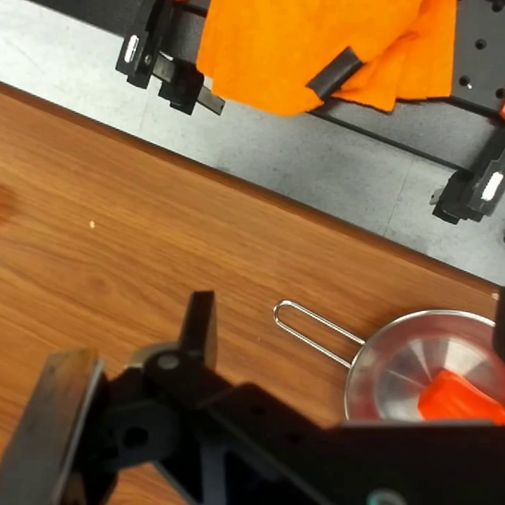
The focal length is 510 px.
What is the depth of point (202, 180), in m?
0.405
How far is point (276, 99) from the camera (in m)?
0.369
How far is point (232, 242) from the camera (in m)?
0.403
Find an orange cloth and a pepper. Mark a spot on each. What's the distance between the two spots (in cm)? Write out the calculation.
Orange cloth: pixel (301, 55), depth ≈ 35.4 cm
Pepper: pixel (459, 400), depth ≈ 35.5 cm
Difference across the image ≈ 26.2 cm
Depth difference = 35.5 - 35.4 = 0.1 cm
Total distance = √(difference across the image² + depth difference²) = √(26.2² + 0.1²) = 26.2 cm
